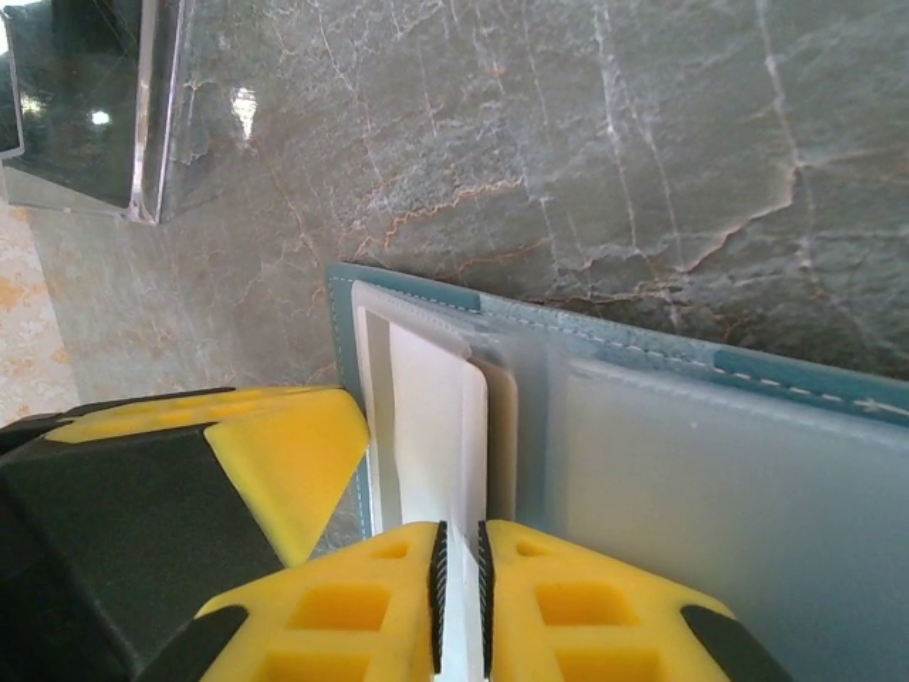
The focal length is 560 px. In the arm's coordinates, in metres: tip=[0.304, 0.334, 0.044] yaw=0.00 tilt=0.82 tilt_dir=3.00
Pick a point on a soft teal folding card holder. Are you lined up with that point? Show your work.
Soft teal folding card holder: at (668, 471)
Going straight down, the gripper lands at: (477, 535)
Gap right in the picture ≈ 0.029 m
Gap up in the picture ≈ 0.024 m
Picture right, in the arm's axes = (cos(yaw), sin(yaw)) = (cos(0.00), sin(0.00)) = (1.000, 0.000)
Picture up, in the arm's axes = (-sin(yaw), cos(yaw)) = (0.000, 1.000)
Move = gap right * picture right + gap up * picture up = 0.029 * (1.000, 0.000) + 0.024 * (0.000, 1.000) = (0.029, 0.024) m
Goal = tip + move = (0.304, 0.334) + (0.029, 0.024) = (0.333, 0.358) m
Distance to move = sqrt(0.029^2 + 0.024^2) = 0.038 m
Lined up (within 0.02 m)? 0.038 >= 0.02, so no
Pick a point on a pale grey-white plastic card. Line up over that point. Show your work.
Pale grey-white plastic card: at (428, 426)
Going straight down, the gripper lands at: (477, 535)
Gap right in the picture ≈ -0.022 m
Gap up in the picture ≈ 0.009 m
Picture right, in the arm's axes = (cos(yaw), sin(yaw)) = (cos(0.00), sin(0.00)) = (1.000, 0.000)
Picture up, in the arm's axes = (-sin(yaw), cos(yaw)) = (0.000, 1.000)
Move = gap right * picture right + gap up * picture up = -0.022 * (1.000, 0.000) + 0.009 * (0.000, 1.000) = (-0.022, 0.009) m
Goal = tip + move = (0.304, 0.334) + (-0.022, 0.009) = (0.282, 0.343) m
Distance to move = sqrt((-0.022)^2 + 0.009^2) = 0.024 m
Lined up already (within 0.02 m)? 0.024 >= 0.02, so no
